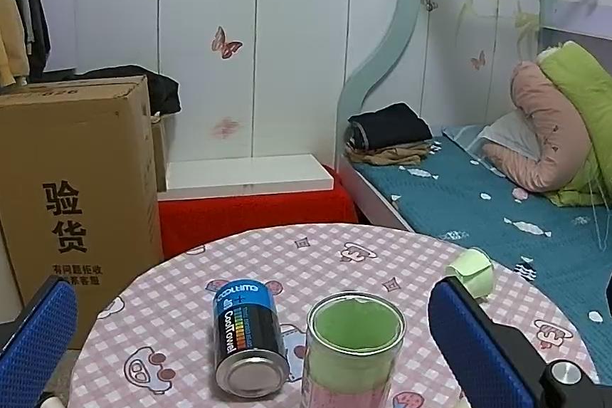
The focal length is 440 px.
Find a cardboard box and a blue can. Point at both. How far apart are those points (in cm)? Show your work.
Cardboard box: at (72, 186), depth ≈ 112.7 cm
Blue can: at (248, 339), depth ≈ 35.9 cm
Offset across the image ≈ 48.5 cm
Depth offset = 112.7 − 35.9 = 76.8 cm
Total distance = √(offset across the image² + depth offset²) = √(48.5² + 76.8²) = 90.8 cm
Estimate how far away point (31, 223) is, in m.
1.15
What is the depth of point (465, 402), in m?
0.27
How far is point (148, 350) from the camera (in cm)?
42.6
